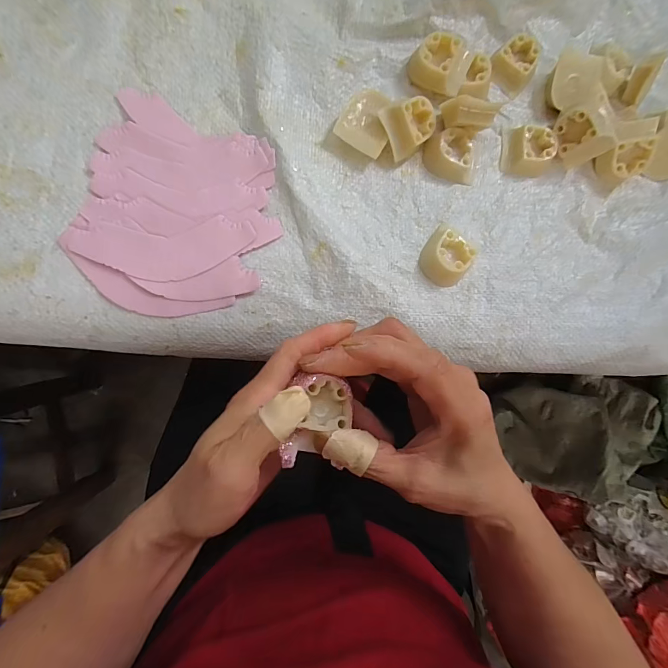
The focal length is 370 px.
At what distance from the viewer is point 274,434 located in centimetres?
17.3

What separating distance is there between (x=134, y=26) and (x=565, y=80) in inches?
13.44

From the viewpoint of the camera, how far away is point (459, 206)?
30.2 cm

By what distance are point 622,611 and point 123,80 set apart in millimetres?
1216

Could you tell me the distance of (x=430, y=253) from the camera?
0.282m

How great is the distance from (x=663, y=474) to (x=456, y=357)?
974 millimetres

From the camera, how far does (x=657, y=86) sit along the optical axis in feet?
1.123

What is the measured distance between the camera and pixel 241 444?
0.175 meters

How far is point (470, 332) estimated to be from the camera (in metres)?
0.291

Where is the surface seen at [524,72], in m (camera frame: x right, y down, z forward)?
(0.159, -0.218, 0.308)

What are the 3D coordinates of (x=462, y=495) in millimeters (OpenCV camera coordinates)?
(65, 82, 188)

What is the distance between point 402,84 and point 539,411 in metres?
0.831

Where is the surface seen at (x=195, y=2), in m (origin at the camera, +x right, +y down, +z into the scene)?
(-0.102, -0.243, 0.271)

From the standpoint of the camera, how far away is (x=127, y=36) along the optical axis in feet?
0.877

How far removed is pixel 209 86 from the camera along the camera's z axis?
27.5cm

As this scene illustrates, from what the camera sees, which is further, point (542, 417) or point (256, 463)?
point (542, 417)

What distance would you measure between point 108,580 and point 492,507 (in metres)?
0.205

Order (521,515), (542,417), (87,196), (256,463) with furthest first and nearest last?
(542,417) → (87,196) → (521,515) → (256,463)

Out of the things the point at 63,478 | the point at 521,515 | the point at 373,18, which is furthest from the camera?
the point at 63,478

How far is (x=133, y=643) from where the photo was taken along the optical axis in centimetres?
21.7

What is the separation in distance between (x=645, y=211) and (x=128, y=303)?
0.419m

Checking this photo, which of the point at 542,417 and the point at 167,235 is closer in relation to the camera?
the point at 167,235

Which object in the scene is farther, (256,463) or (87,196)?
(87,196)
